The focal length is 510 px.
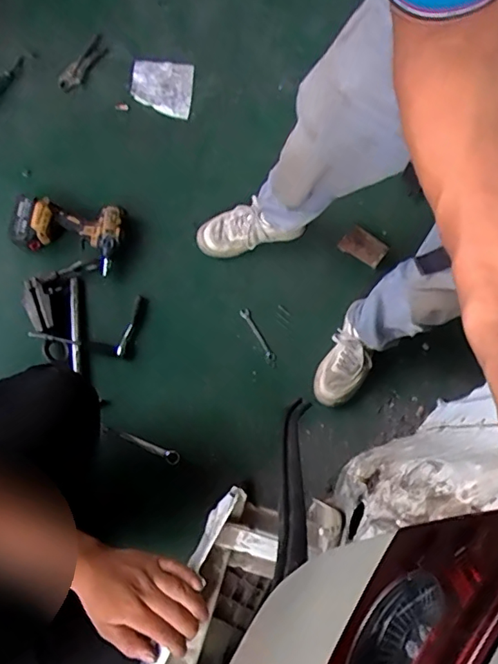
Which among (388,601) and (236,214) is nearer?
(388,601)

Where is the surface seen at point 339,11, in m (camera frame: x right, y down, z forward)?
(0.257, -0.906, 1.427)

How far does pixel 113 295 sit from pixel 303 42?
34.98 inches

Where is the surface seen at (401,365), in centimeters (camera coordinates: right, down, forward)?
(36.2, 7.9, 119.3)

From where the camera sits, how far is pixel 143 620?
58.0 cm

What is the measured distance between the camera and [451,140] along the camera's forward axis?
1.037ft

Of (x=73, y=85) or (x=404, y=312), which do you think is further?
(x=73, y=85)

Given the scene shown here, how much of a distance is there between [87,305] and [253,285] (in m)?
0.39

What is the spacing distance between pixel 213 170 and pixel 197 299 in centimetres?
37.2

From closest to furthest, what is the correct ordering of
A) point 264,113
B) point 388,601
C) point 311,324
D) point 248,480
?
1. point 388,601
2. point 248,480
3. point 311,324
4. point 264,113

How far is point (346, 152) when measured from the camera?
679mm

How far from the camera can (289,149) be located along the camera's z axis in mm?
794

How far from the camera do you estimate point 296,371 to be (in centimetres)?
120.4

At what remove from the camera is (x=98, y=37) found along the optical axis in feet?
4.55

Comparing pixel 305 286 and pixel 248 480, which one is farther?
pixel 305 286

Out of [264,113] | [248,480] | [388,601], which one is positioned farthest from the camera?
[264,113]

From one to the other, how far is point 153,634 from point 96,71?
1316mm

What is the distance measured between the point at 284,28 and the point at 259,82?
0.18m

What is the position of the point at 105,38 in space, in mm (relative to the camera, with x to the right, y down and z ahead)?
(-402, -822, 1424)

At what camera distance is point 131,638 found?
1.896ft

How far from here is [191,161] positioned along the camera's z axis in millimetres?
1272

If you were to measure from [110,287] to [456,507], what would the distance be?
0.95 metres

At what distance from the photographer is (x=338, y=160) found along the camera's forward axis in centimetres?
70.0
